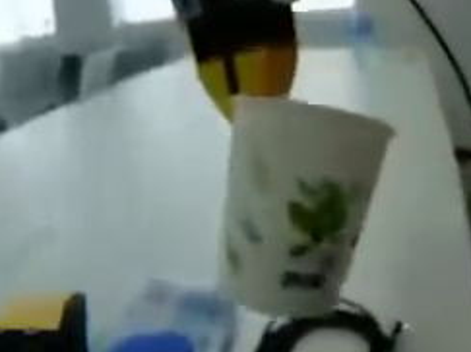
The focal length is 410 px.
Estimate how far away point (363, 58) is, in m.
1.682
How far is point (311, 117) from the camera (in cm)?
14.5
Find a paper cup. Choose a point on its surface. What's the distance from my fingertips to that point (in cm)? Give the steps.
Where the fingertips would meet: at (285, 283), depth ≈ 12.4 cm
Paper cup: at (305, 163), depth ≈ 14.5 cm
Ahead = object depth − fingertip depth = 14.5 − 12.4 = 2.1 cm
Right of the fingertips ≈ 0.7 cm
Down from the fingertips ≈ -3.7 cm
Distance = √(ahead² + right² + down²) = √(2.1² + 0.7² + (-3.7)²) = 4.3 cm
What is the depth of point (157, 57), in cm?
277.1
